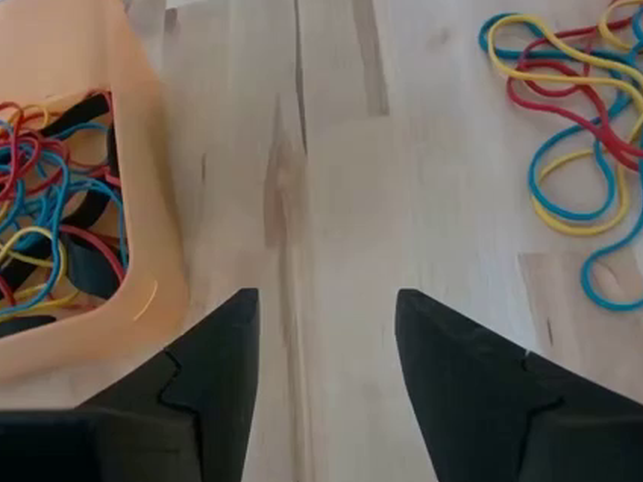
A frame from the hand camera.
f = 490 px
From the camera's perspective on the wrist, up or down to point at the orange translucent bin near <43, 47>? Up
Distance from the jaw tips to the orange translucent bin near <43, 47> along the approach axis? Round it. 19 cm
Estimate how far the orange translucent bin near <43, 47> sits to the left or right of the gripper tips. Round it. Left: 15 cm
